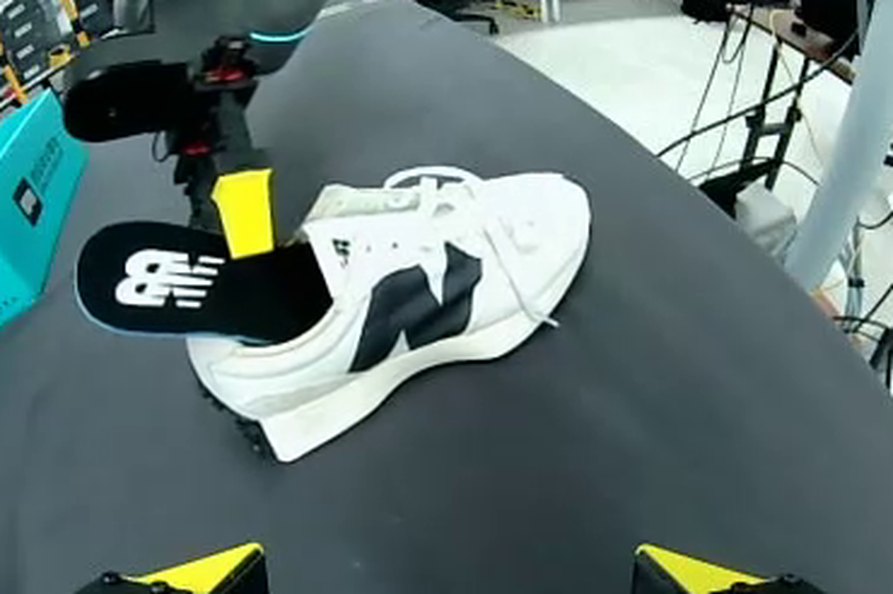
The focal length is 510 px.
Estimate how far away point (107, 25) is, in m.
1.77
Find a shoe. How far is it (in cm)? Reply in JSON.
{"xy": [447, 264], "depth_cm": 28.9}
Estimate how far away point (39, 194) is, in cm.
49.9
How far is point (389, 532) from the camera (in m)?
0.28
